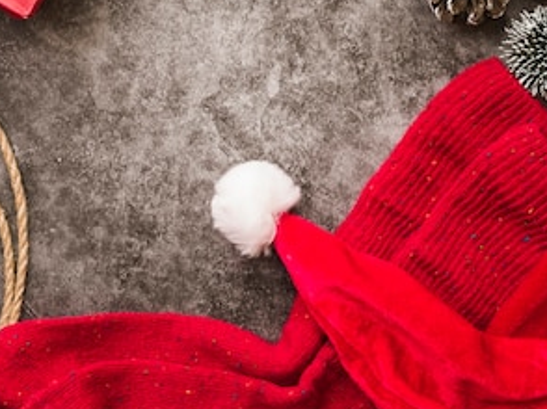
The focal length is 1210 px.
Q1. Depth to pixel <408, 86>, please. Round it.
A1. 26 inches

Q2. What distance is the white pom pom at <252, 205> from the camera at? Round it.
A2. 24 inches

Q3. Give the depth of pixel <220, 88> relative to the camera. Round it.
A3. 26 inches

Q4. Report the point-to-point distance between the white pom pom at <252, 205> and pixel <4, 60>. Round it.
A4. 6 inches

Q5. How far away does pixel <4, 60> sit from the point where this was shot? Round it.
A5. 26 inches

